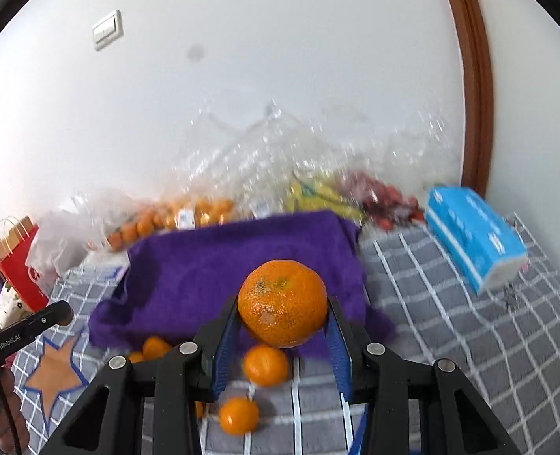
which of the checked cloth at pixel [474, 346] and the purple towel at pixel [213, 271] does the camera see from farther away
purple towel

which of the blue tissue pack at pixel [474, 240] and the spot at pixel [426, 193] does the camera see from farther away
spot at pixel [426, 193]

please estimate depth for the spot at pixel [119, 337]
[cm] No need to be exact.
23

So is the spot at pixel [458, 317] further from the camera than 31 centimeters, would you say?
no

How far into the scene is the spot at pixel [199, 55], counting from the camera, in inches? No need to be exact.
15

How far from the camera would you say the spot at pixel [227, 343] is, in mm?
83

